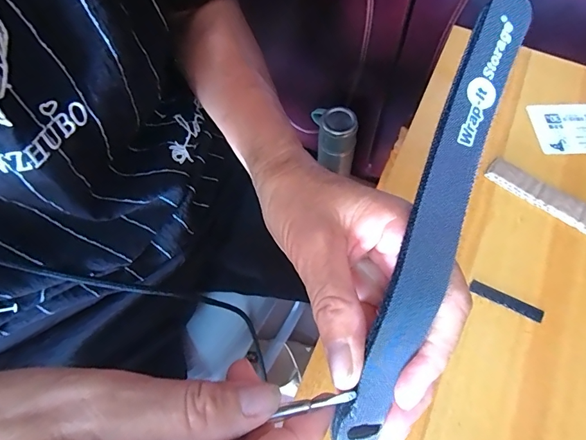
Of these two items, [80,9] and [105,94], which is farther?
[105,94]

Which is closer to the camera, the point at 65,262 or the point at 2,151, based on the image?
the point at 2,151

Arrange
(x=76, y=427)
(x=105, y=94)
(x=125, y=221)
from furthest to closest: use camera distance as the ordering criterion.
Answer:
(x=125, y=221) → (x=105, y=94) → (x=76, y=427)

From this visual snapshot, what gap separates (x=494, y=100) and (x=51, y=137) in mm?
205

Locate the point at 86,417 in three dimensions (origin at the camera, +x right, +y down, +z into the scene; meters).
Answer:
(-0.062, 0.060, 0.122)

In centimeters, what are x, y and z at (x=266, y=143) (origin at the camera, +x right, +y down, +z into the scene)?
(-1.4, -4.2, 22.3)

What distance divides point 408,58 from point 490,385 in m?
0.472

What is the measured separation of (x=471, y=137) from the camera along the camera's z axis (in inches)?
6.28

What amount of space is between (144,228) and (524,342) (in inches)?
10.57

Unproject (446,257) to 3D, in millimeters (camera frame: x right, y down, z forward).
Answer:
(60, 15, 148)

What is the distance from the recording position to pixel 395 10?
1.685 feet

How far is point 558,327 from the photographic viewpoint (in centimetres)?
23.8

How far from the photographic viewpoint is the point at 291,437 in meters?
0.136

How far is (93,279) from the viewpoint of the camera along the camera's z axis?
27.3 centimetres

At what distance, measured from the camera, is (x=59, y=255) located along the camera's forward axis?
0.856 ft

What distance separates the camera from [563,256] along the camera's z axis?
26.1cm

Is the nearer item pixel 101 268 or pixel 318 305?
pixel 318 305

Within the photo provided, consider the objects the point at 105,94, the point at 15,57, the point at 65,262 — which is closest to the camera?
the point at 15,57

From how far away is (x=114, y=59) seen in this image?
21.1 cm

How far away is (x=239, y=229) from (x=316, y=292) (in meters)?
0.269

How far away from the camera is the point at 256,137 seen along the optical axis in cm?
23.3

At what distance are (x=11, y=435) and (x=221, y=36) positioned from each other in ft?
0.854
